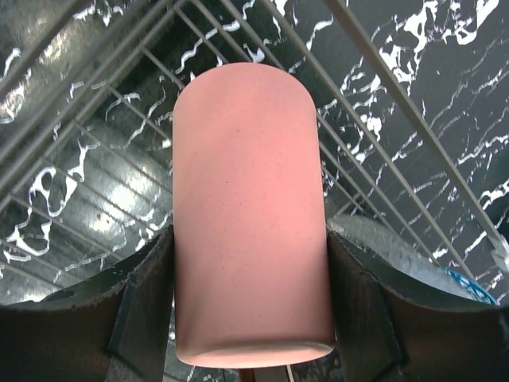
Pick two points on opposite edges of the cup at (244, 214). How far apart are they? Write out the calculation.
Real span: about 6.6 cm
Endpoints: (173, 219), (324, 210)
Span in the image = sqrt((324 - 173)^2 + (219 - 210)^2) = 151 px
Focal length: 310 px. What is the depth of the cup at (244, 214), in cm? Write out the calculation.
Distance = focal length * real span / span in the image = 310 * 6.6 / 151 = 13.5 cm
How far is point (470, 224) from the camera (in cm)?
35.8
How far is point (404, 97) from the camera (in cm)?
26.9
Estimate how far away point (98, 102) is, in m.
0.20
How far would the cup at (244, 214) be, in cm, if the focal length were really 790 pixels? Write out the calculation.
Distance = focal length * real span / span in the image = 790 * 6.6 / 151 = 34.5 cm
